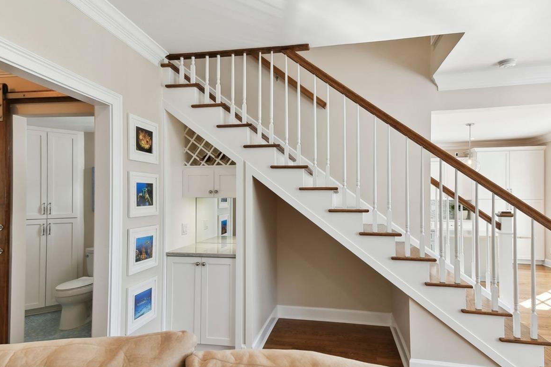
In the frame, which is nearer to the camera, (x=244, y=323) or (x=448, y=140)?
(x=244, y=323)

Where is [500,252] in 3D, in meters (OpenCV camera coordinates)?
(2.06, 0.63, 2.82)

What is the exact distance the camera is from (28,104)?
8.03 ft

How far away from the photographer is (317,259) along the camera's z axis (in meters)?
3.38

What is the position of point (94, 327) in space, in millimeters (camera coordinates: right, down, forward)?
(-1231, 981, 2115)

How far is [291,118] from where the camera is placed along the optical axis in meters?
3.31

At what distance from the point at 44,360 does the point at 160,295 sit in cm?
183

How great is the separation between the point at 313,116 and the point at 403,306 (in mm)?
1886

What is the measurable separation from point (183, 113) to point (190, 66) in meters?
0.50

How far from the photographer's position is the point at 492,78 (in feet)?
9.72

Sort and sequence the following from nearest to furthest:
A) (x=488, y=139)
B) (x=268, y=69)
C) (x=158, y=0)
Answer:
(x=158, y=0), (x=268, y=69), (x=488, y=139)

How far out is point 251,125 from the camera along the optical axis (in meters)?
2.73

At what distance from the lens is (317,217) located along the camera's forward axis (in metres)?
2.52

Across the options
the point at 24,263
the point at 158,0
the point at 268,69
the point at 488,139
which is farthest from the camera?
the point at 488,139

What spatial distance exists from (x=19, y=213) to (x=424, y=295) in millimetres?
3172

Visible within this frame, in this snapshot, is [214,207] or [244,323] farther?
[214,207]

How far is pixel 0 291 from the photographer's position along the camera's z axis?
2.35m

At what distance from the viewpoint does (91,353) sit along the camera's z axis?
91cm

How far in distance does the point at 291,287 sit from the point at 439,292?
163 cm

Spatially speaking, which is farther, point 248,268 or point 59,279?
point 59,279

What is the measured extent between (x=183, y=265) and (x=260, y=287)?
705mm

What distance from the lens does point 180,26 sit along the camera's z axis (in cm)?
234

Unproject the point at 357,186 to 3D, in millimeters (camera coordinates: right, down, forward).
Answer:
(661, 24, 2512)
